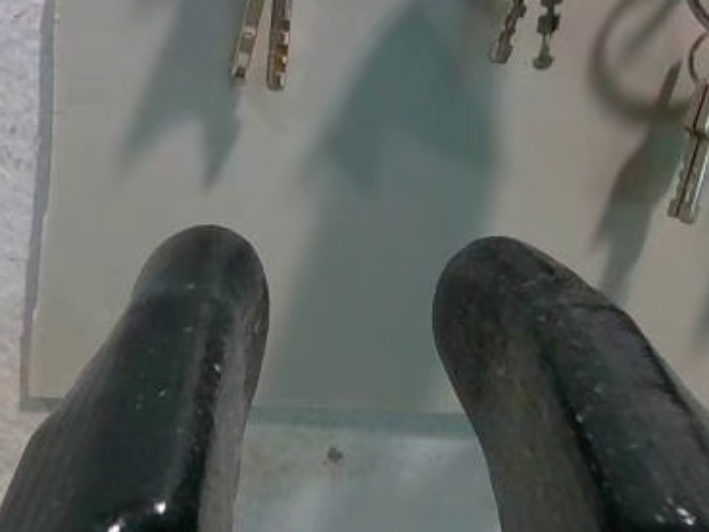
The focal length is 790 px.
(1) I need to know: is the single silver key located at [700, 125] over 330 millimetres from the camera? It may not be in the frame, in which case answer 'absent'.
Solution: no
